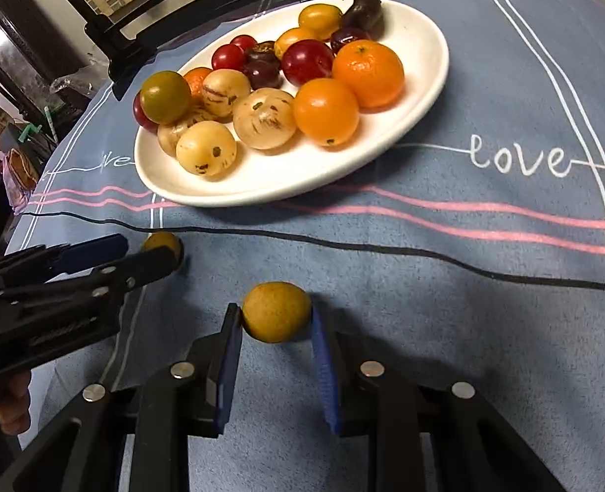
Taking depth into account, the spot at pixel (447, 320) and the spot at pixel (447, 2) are 0.295 meters apart.
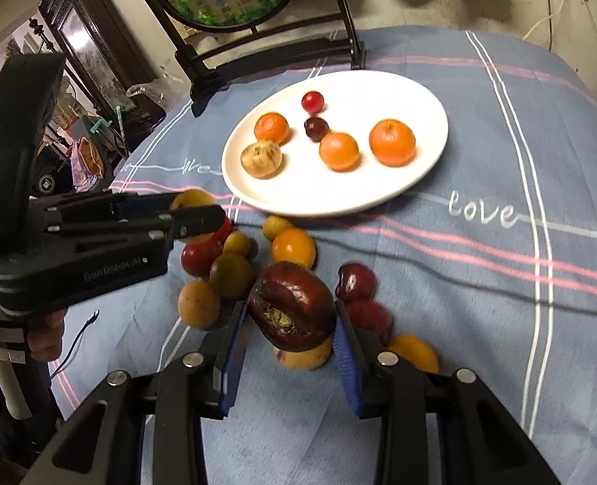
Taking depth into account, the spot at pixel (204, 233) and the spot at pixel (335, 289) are 0.108 meters apart.
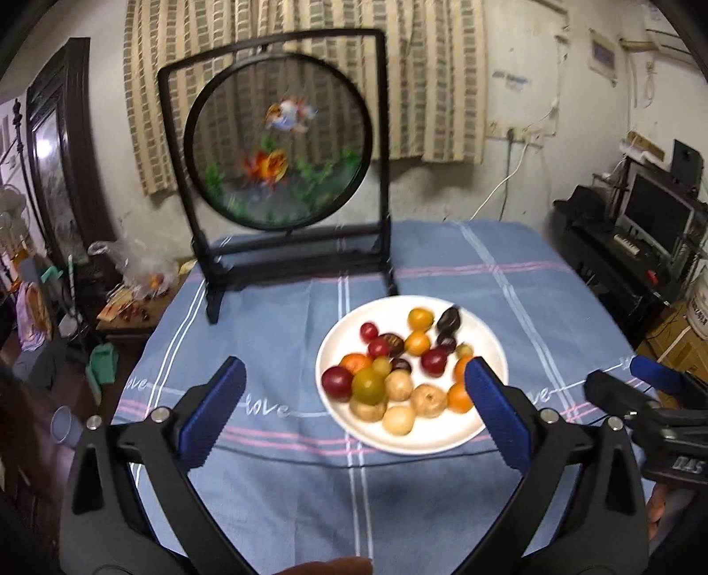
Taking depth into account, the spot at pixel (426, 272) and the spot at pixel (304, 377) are 0.306 meters apart.
